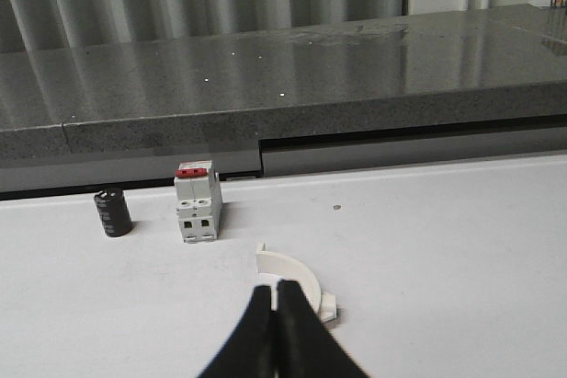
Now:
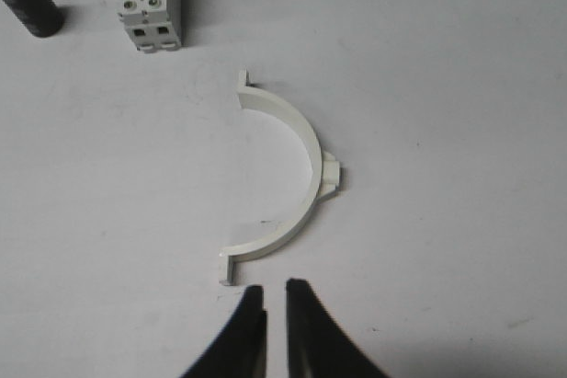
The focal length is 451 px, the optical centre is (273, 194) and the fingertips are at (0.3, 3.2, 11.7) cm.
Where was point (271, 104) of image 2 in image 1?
[281, 261]
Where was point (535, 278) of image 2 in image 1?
out of view
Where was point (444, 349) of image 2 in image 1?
out of view
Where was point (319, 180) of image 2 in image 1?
[317, 307]
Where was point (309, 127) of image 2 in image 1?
[311, 273]
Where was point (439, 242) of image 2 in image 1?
[430, 360]
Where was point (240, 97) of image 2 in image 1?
[257, 259]
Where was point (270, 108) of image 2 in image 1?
[280, 266]
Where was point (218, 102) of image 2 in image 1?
[239, 269]
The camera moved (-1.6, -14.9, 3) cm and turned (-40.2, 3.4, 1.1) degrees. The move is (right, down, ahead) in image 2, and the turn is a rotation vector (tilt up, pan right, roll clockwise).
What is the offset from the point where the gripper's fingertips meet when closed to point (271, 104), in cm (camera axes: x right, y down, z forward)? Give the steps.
Match in image 1: (281, 261)
Lens distortion: small
With the camera's turn undone = (281, 261) rotated by (40.2, -3.4, -1.1) degrees = (250, -85)
Shift in y = -85 − 104 = -189 px
Pixels from centre = -85 − 194 = -279 px
Depth = (focal length × move down − pixels from centre × move ahead) ÷ shift = (451 × (-14.9) − (-279) × 3) ÷ (-189) = (-6719.9 − (-837)) ÷ (-189) = -5882.9 ÷ (-189) = 31.1 cm
Right of the camera = (x − centre x) × depth ÷ focal length = (271 − 273) × 31.1 ÷ 451 = -0.1 cm
Down from the camera = (y − centre y) × depth ÷ focal length = (104 − 194) × 31.1 ÷ 451 = -6.2 cm
Offset = (right, down, depth) − fingertips = (-0.1, -6.2, 31.1) − (0.3, 3.2, 11.7) = (-0.4, -9.4, 19.4) cm
Between the fingers? no
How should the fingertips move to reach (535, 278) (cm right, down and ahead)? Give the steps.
Match in image 1: out of view, so can't triangulate
Depth by eye ≈ 27.6 cm
Right of the camera ≈ 15.8 cm
Down from the camera ≈ 5.1 cm
Offset = (right, down, depth) − fingertips = (15.8, 5.1, 27.6) − (0.3, 3.2, 11.7) = (15.5, 1.9, 15.9) cm
Between the fingers? no
